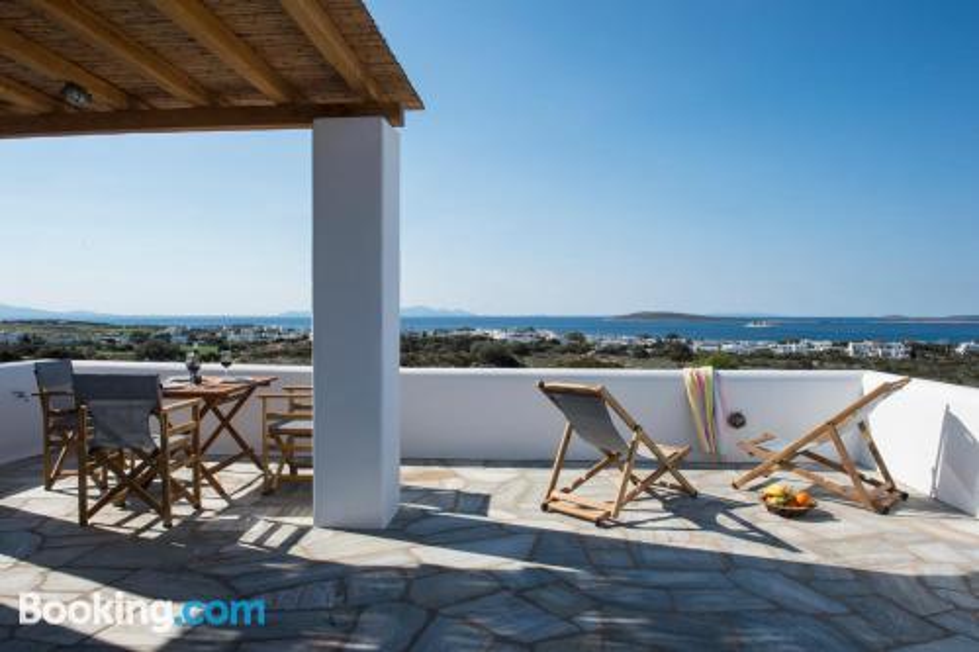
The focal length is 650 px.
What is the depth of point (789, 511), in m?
4.234
